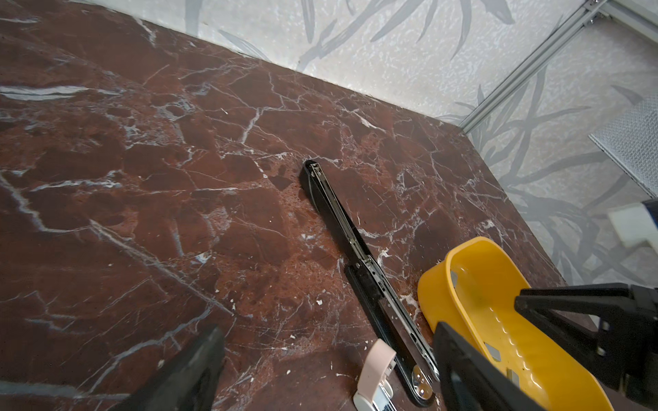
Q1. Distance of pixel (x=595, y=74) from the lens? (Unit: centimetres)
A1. Approximately 55.3 centimetres.

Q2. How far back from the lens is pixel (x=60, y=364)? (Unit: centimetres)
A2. Approximately 15.0 centimetres.

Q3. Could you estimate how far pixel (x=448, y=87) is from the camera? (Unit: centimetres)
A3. Approximately 65.9 centimetres.

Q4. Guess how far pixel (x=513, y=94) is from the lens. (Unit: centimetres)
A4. Approximately 69.4 centimetres.

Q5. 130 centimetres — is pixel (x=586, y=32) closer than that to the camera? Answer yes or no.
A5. Yes.

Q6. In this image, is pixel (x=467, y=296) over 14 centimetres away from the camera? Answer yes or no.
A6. Yes.

